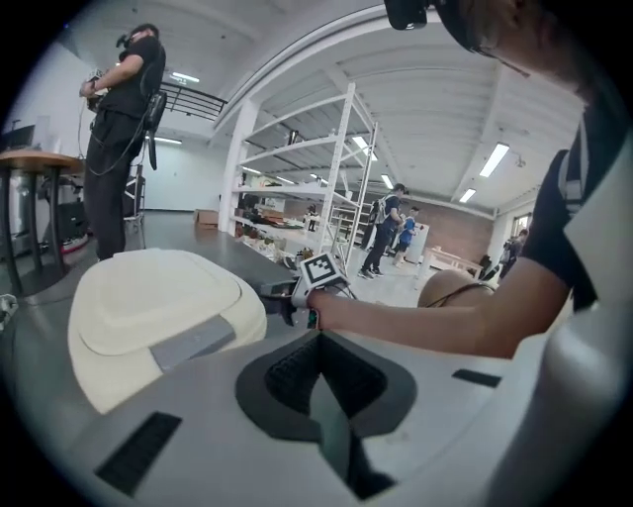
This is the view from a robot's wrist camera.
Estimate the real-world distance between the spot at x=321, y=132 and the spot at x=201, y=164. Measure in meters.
4.726

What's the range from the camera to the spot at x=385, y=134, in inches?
96.5

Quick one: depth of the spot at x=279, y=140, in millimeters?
1834

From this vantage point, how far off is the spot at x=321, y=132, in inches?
59.2

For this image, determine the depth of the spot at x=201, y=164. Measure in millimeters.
3739

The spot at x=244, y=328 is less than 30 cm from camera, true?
yes

